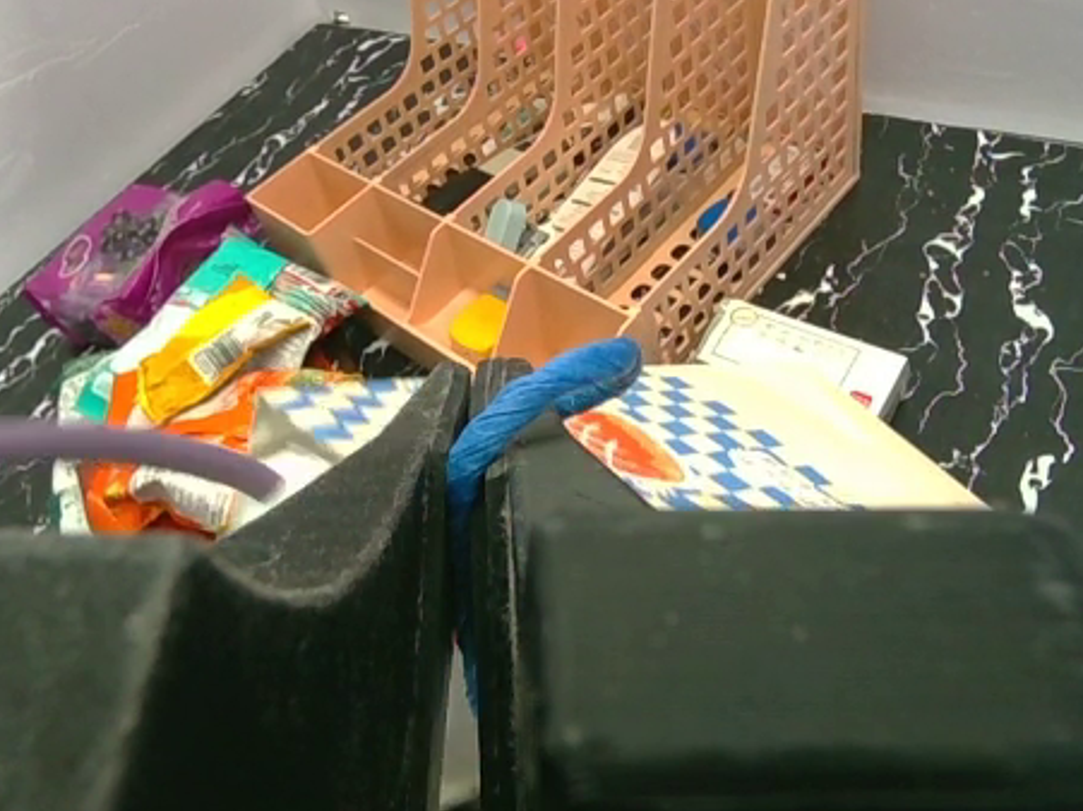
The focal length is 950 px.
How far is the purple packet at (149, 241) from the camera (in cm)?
72.4
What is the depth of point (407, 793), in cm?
8.6
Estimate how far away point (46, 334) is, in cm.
78.2
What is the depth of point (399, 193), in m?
0.698
